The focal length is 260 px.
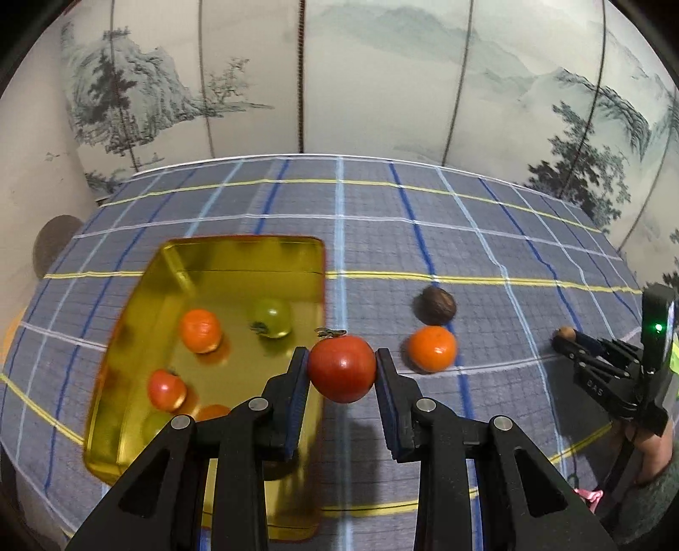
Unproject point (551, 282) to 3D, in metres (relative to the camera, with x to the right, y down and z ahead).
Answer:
(0.305, -0.007, 0.285)

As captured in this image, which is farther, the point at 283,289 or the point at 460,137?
the point at 460,137

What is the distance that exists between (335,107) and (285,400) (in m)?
0.841

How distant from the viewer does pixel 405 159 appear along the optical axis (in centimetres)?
79.9

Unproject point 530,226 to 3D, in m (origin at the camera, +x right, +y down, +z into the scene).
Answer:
(0.353, -0.112, 0.379)

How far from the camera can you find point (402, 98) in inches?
24.93

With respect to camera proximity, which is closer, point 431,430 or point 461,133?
point 431,430

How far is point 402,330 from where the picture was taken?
9.10 inches

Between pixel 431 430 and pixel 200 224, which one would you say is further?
pixel 200 224

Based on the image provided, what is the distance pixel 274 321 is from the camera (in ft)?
0.651

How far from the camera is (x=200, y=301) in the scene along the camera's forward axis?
24.0cm

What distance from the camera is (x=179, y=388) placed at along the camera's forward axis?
16.2cm

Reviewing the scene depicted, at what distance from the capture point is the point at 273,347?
214mm

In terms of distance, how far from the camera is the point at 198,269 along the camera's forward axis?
0.258 metres

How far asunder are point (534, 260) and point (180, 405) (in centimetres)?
46.7

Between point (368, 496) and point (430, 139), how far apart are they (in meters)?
0.918

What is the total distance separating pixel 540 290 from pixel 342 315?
0.877 feet

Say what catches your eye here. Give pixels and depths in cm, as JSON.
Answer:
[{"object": "walnut", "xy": [437, 304], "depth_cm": 21.7}, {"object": "table", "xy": [425, 220], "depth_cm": 35.1}, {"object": "tin", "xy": [237, 271], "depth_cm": 26.5}, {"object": "tangerine", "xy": [432, 348], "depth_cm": 18.5}]
